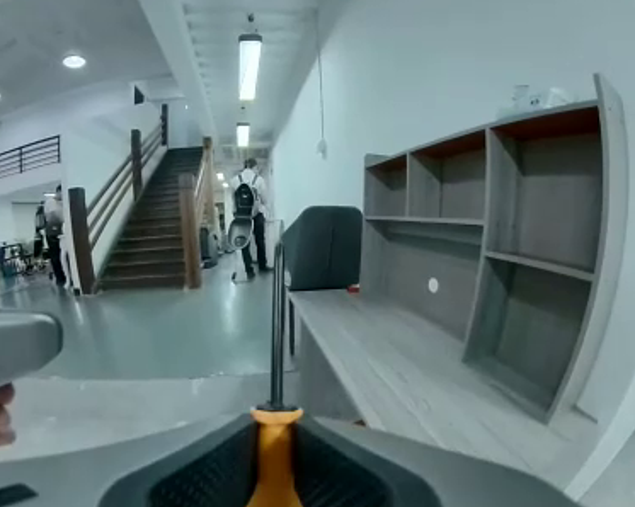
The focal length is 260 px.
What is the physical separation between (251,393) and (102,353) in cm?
104.2

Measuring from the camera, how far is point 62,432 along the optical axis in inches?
29.25

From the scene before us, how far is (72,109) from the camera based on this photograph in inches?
116.72

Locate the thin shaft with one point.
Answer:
(278, 336)

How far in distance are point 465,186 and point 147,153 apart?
475.9 cm

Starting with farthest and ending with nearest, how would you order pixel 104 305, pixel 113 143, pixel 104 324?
pixel 113 143 > pixel 104 305 > pixel 104 324

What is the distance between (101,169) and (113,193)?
39.0cm

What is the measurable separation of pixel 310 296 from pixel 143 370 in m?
1.007

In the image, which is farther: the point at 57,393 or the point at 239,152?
the point at 239,152

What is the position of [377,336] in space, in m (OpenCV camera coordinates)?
(0.179, 0.237, 0.722)

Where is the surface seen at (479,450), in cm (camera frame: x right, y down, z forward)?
(26.5, 29.1, 30.1)

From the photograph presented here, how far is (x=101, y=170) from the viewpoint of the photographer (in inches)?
112.32

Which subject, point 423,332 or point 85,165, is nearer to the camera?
point 423,332

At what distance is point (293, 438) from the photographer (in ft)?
0.286

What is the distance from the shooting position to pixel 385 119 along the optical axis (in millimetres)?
1133

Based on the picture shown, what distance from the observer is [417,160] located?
802 millimetres

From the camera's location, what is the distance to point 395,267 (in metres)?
1.105

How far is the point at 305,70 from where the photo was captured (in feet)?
7.512
